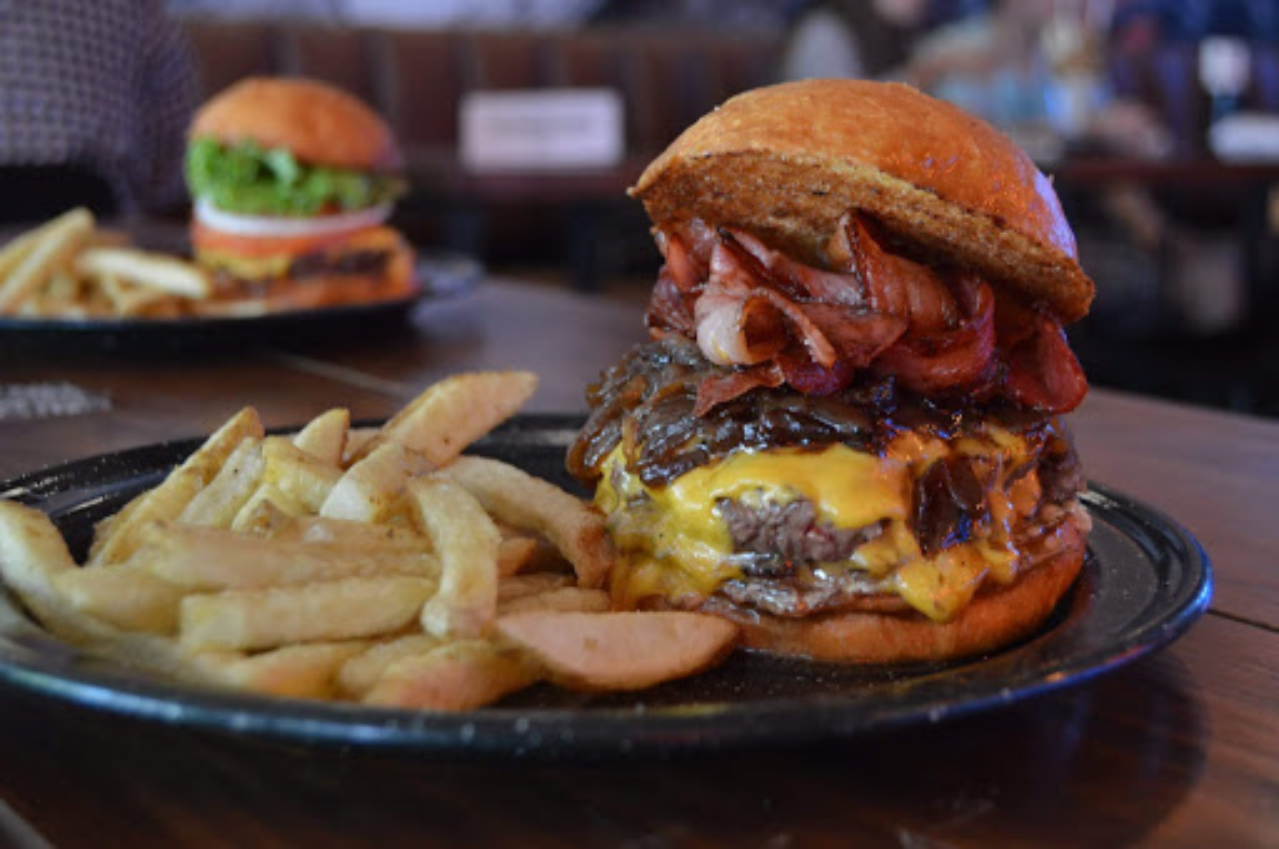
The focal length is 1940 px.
Prompt: Estimate the distance from the camera to the toasted bun located at x=878, y=176. In centimetres, please. Reply in plain English.
Response: Roughly 47.7 centimetres.

Prompt: From the camera, how far is the melted cheddar cheese located at x=840, y=498? In centimetres, please. Reply in plain English.
Response: Roughly 48.5 centimetres.

Prompt: How much distance separates the camera from the french fry located at x=271, y=558? In centimetres, please. Reply in plain English.
Response: It's 43.7 centimetres away.

Prompt: How far apart, point to point, are the french fry located at x=271, y=558 and the bottom bun located at x=918, y=630? In centimetres, please. Reply in plain English.
Response: The distance is about 16.2 centimetres.

Prompt: Estimate the camera's range to the bottom bun located at x=918, y=630. In centimetres, please. Reply in plain English.
Response: About 48.5 centimetres.

Prompt: how far apart the toasted bun located at x=878, y=176 and the melted cheddar cheese located at x=840, y=498
In centimetres, please. Reply in plain English.
Response: 8.1 centimetres or so.

